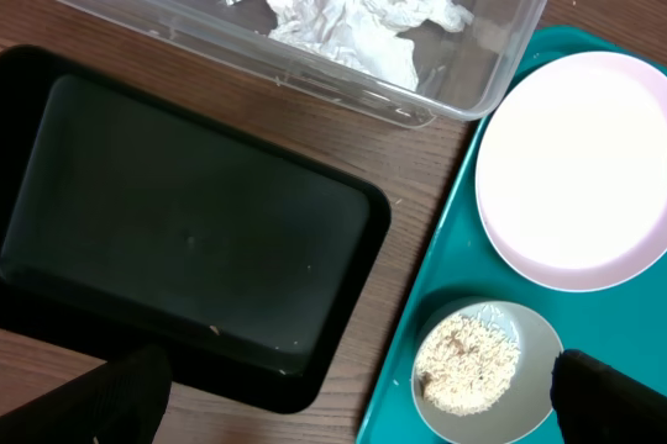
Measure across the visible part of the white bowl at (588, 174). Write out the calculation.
Real size ≈ 18.8 cm
Edge pixels: (588, 53), (588, 290)
Size in pixels = 290 - 53 = 237 px
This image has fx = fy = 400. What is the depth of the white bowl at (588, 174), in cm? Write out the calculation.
Distance = focal length · real size / size in pixels = 400 · 18.8 / 237 = 31.7 cm
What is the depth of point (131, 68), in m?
0.288
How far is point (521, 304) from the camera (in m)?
0.345
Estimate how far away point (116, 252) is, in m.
0.305
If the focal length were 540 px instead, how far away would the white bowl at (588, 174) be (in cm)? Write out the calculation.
Distance = focal length · real size / size in pixels = 540 · 18.8 / 237 = 42.8 cm
